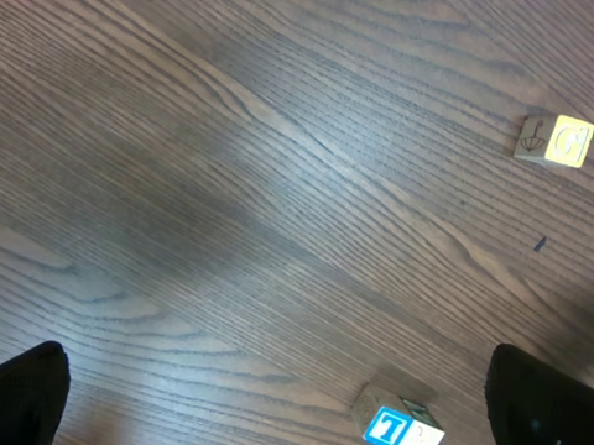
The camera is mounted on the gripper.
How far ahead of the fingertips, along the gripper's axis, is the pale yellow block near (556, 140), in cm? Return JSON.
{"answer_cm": 19.4}
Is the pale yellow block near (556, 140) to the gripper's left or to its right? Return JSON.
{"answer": "right"}
